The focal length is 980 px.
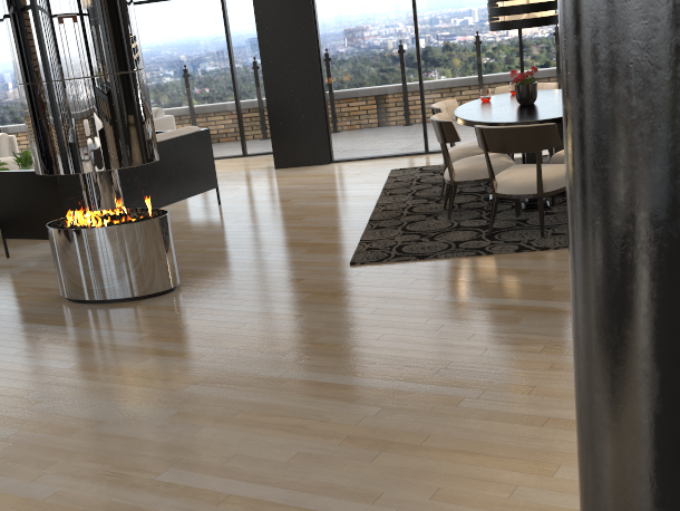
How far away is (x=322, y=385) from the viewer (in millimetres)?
4735

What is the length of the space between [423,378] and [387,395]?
242 millimetres

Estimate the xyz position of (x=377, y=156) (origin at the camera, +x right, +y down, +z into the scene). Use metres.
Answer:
(0.42, -1.12, 11.31)

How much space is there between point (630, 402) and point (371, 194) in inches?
286

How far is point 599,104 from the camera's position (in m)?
1.97

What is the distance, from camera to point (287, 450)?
160 inches

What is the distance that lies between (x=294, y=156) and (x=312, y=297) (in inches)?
211

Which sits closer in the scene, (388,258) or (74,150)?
(74,150)

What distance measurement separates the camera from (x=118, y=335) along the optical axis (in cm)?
590

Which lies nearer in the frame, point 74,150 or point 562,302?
point 562,302

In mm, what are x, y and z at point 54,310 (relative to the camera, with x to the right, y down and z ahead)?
(-1935, 374, 6607)

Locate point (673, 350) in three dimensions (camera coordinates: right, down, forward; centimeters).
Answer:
(68, 19, 201)

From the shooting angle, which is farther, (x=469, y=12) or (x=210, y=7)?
(x=210, y=7)

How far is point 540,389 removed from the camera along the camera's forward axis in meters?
4.39

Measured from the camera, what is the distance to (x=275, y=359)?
516 cm

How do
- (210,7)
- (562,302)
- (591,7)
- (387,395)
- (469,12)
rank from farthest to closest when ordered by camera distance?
(210,7), (469,12), (562,302), (387,395), (591,7)

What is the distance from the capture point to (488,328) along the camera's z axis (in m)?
5.27

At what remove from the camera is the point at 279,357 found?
519 centimetres

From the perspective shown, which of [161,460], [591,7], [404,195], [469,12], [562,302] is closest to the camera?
[591,7]

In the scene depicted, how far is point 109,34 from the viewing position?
6205mm

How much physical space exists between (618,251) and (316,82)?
935 centimetres

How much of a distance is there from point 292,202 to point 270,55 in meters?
2.48

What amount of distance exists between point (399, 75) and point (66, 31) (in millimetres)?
5502
